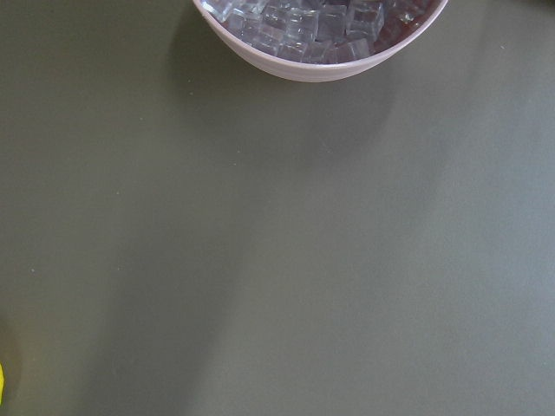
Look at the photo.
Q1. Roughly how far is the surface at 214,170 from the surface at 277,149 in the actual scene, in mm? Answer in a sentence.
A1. distance from the surface at 214,170 to the surface at 277,149 is roughly 57 millimetres

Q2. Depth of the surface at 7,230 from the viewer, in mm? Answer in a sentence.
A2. Relative to the camera, the surface at 7,230 sits at a depth of 334 millimetres.

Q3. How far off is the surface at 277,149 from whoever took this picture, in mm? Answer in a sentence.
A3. From where the picture was taken, the surface at 277,149 is about 348 millimetres away.

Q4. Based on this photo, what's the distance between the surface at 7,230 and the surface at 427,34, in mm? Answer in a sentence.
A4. The distance of the surface at 7,230 from the surface at 427,34 is about 403 millimetres.

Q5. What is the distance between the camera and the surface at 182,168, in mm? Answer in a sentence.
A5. The surface at 182,168 appears at a camera distance of 343 millimetres.

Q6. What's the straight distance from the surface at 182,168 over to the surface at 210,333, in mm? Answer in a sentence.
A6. The direct distance between the surface at 182,168 and the surface at 210,333 works out to 140 millimetres.

